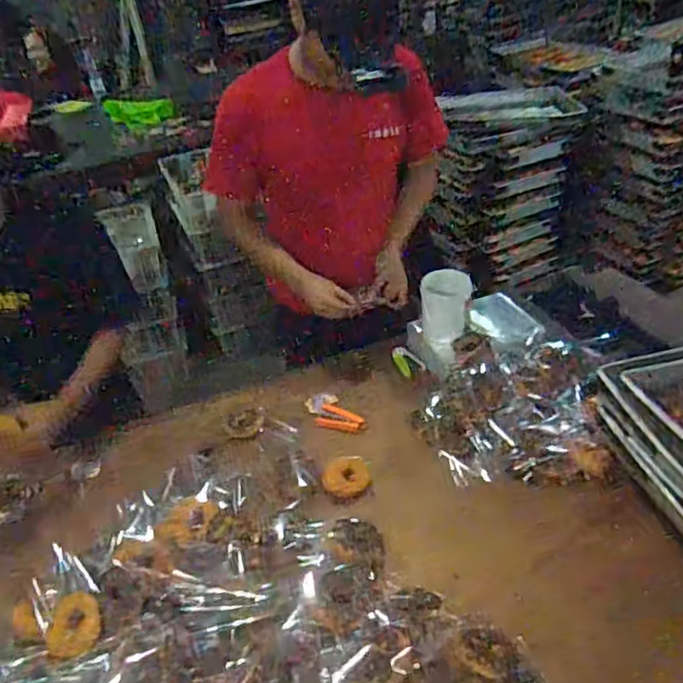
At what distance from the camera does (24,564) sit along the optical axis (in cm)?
110.5

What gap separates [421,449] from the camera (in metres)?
1.17

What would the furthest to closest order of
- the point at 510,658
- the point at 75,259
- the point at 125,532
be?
the point at 75,259, the point at 125,532, the point at 510,658

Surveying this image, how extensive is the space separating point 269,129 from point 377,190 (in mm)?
255

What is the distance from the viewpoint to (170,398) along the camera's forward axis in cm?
127.6

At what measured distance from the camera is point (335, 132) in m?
1.28

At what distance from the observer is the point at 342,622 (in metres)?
0.85

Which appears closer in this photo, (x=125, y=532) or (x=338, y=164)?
(x=125, y=532)

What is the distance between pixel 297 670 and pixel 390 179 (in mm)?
931

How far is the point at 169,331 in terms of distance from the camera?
129.4cm

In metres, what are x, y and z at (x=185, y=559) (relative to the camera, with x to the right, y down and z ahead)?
(-0.240, 0.334, 0.959)

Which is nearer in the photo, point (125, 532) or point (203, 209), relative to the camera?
point (125, 532)

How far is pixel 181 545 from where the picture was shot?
0.98 m

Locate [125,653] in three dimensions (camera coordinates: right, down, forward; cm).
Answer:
(-29.4, 42.5, 85.2)

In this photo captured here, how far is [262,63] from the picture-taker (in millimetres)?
1231

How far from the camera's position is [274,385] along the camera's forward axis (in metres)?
1.33

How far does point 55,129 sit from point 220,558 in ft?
2.74

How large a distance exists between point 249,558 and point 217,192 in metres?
0.75

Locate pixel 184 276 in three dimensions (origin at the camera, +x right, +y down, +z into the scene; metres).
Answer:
(-0.332, -0.138, 1.323)

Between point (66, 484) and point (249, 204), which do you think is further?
point (249, 204)

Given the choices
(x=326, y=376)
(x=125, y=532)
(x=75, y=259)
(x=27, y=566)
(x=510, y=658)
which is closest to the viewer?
(x=510, y=658)

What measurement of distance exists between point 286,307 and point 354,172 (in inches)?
12.70

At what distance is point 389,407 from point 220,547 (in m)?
0.43
